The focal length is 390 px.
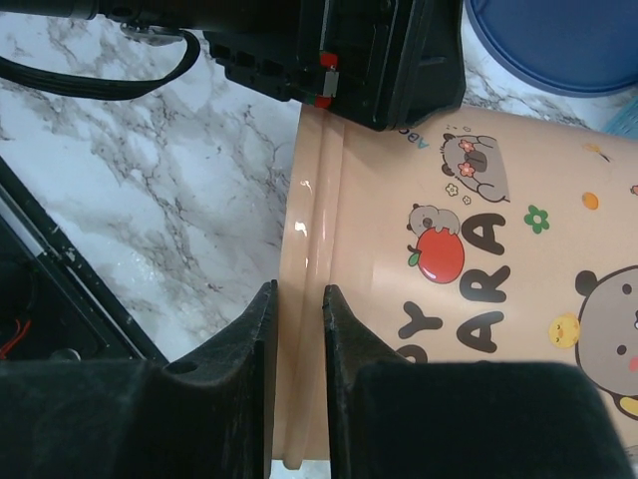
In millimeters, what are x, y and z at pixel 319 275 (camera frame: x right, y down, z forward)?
(-1, 12, 143)

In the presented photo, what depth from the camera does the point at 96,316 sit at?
0.370 meters

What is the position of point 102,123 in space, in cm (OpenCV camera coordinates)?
(-22.3, -12.1, 39.2)

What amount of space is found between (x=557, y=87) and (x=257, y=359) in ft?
1.472

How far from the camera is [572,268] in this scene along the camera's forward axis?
0.506ft

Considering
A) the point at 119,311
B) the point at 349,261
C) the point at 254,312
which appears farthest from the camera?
the point at 119,311

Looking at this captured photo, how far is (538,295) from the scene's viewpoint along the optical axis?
0.496ft

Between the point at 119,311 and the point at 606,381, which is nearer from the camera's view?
the point at 606,381

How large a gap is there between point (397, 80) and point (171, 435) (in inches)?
4.72

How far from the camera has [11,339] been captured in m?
0.358

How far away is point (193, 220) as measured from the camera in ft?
1.255

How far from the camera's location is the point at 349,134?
158 mm

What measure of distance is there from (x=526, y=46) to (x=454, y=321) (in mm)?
361

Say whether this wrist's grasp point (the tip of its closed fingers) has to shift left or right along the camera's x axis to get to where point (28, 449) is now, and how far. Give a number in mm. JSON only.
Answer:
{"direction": "left", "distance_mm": 17}

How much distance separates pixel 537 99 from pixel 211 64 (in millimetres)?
344

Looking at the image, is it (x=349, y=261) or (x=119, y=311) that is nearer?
(x=349, y=261)

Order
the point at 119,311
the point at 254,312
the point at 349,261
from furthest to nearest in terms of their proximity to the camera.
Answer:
the point at 119,311
the point at 349,261
the point at 254,312

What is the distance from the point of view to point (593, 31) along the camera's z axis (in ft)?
1.109

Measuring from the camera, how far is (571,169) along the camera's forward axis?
0.169m

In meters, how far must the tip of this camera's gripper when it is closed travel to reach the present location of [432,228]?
0.055

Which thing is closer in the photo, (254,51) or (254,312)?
(254,312)

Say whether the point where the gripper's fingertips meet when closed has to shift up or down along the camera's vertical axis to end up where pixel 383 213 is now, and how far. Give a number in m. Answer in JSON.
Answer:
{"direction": "up", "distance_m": 0.031}

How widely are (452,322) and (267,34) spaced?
0.129 m

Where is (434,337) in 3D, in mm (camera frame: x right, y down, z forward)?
(43, 36, 149)

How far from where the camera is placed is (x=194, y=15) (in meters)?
0.127

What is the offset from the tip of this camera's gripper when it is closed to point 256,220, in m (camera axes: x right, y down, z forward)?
(-0.058, -0.041, 0.235)

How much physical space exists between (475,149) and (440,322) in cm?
7.6
